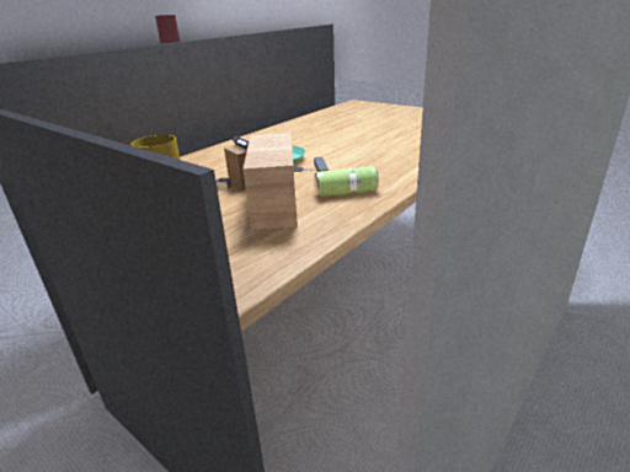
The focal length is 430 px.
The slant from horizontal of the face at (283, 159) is 0 degrees.
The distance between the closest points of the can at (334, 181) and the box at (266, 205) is 4 centimeters.
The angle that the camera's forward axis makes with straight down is 61 degrees.
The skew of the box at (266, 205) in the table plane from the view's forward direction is 2 degrees.
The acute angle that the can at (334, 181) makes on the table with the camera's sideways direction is 10 degrees.
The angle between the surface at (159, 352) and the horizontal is 90 degrees.
